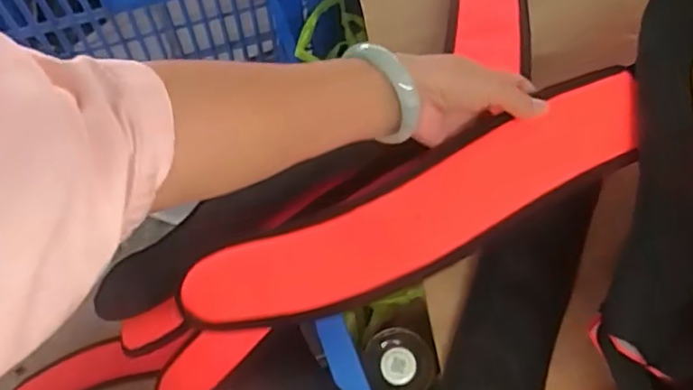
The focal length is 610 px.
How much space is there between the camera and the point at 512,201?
451 millimetres

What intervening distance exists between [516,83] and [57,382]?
0.83m

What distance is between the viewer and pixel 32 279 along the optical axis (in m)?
0.23

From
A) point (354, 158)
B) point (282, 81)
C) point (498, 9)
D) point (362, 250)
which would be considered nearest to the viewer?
point (282, 81)

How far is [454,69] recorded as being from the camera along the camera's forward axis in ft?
1.46

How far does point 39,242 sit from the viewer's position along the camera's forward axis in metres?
0.23

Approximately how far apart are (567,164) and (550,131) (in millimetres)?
28

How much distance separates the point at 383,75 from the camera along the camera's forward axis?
0.42 meters

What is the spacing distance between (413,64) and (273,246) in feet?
0.57

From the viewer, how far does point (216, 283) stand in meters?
0.49

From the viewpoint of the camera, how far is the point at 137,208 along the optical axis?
12.40 inches

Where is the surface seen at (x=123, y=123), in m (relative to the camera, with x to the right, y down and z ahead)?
(-0.105, -0.034, 0.288)

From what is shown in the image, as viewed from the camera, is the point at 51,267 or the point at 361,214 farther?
the point at 361,214

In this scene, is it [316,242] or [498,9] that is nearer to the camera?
[316,242]

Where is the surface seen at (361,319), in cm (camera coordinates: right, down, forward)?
(1.6, 13.1, 64.7)

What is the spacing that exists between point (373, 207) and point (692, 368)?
26.8 cm

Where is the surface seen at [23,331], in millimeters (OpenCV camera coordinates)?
(-120, 51, 229)

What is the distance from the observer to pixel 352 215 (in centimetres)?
47.0

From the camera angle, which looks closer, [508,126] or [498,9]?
[508,126]

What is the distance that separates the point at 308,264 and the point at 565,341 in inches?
8.77

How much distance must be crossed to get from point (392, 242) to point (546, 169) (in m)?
0.13

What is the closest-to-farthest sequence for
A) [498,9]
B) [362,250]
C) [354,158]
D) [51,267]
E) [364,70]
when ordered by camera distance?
1. [51,267]
2. [364,70]
3. [362,250]
4. [354,158]
5. [498,9]

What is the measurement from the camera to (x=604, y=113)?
1.601ft
